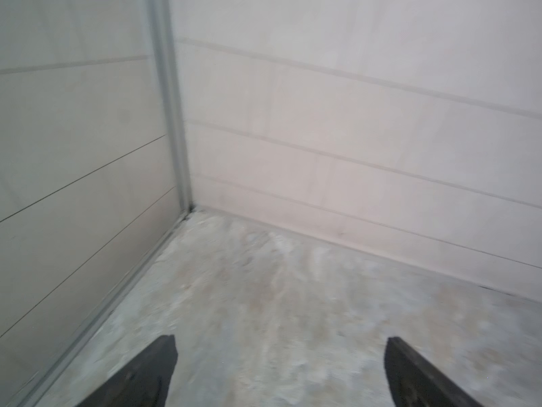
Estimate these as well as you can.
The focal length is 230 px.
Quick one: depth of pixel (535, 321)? around 43.9 centimetres
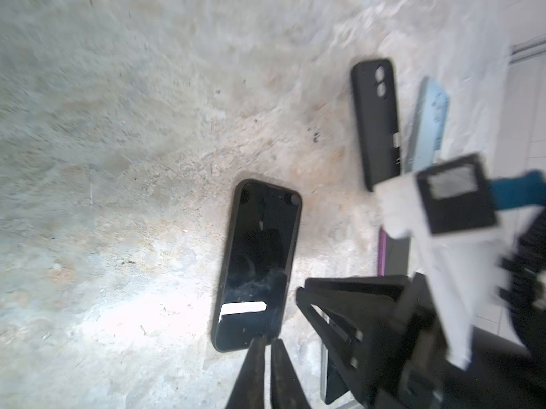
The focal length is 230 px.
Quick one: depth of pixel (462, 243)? around 10.4 centimetres
